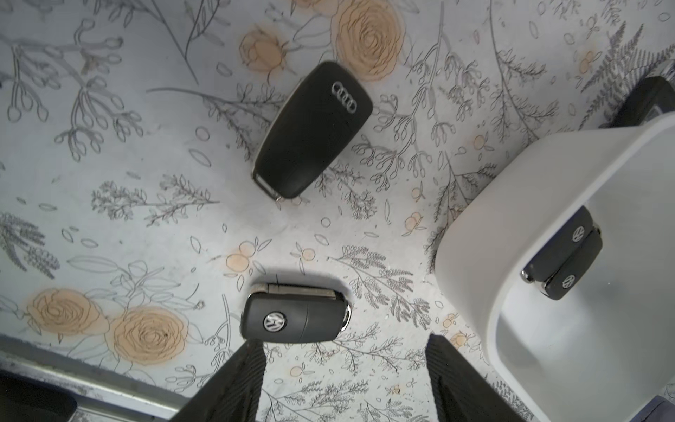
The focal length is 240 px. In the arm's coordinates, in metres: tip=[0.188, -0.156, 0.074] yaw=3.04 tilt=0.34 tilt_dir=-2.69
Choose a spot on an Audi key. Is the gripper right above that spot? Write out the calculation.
Audi key: pixel (313, 128)
Spot straight below the gripper: (312, 264)
Error right in the picture ≈ 0.000 m
Error up in the picture ≈ 0.079 m
Picture right, in the arm's axes = (cos(yaw), sin(yaw)) = (cos(3.04), sin(3.04)) = (-0.995, 0.101)
Picture up, in the arm's axes = (-sin(yaw), cos(yaw)) = (-0.101, -0.995)
Move = error right × picture right + error up × picture up = 0.000 × (-0.995, 0.101) + 0.079 × (-0.101, -0.995) = (-0.008, -0.079) m
Goal = tip + move = (0.188, -0.156) + (-0.008, -0.079) = (0.180, -0.235) m
Distance to move = √((-0.008)² + (-0.079)²) = 0.079 m
Lined up (within 0.02 m)? 0.079 ≥ 0.02, so no
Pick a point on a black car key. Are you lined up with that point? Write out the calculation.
Black car key: pixel (296, 317)
Spot straight below the gripper: (312, 264)
Error right in the picture ≈ -0.013 m
Error up in the picture ≈ -0.023 m
Picture right, in the arm's axes = (cos(yaw), sin(yaw)) = (cos(3.04), sin(3.04)) = (-0.995, 0.101)
Picture up, in the arm's axes = (-sin(yaw), cos(yaw)) = (-0.101, -0.995)
Move = error right × picture right + error up × picture up = -0.013 × (-0.995, 0.101) + (-0.023) × (-0.101, -0.995) = (0.015, 0.022) m
Goal = tip + move = (0.188, -0.156) + (0.015, 0.022) = (0.203, -0.134) m
Distance to move = √(0.015² + 0.022²) = 0.027 m
Lined up (within 0.02 m)? 0.027 ≥ 0.02, so no
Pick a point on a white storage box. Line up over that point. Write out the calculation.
White storage box: pixel (474, 255)
Spot straight below the gripper: (312, 264)
Error right in the picture ≈ 0.086 m
Error up in the picture ≈ 0.015 m
Picture right, in the arm's axes = (cos(yaw), sin(yaw)) = (cos(3.04), sin(3.04)) = (-0.995, 0.101)
Picture up, in the arm's axes = (-sin(yaw), cos(yaw)) = (-0.101, -0.995)
Move = error right × picture right + error up × picture up = 0.086 × (-0.995, 0.101) + 0.015 × (-0.101, -0.995) = (-0.087, -0.006) m
Goal = tip + move = (0.188, -0.156) + (-0.087, -0.006) = (0.101, -0.162) m
Distance to move = √((-0.087)² + (-0.006)²) = 0.087 m
Lined up before the move (within 0.02 m)? 0.087 ≥ 0.02, so no
